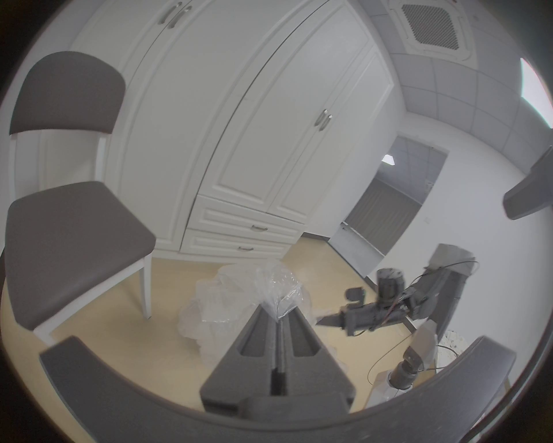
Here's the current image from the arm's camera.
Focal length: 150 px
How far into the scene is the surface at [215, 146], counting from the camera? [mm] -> roughly 528 mm
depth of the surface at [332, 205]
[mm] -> roughly 2166 mm
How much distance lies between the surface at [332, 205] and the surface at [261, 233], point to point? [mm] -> roughly 1595 mm
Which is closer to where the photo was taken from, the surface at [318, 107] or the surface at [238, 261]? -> the surface at [318, 107]
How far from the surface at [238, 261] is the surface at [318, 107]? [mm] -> roughly 1038 mm
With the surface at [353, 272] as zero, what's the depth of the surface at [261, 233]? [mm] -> roughly -1120 mm
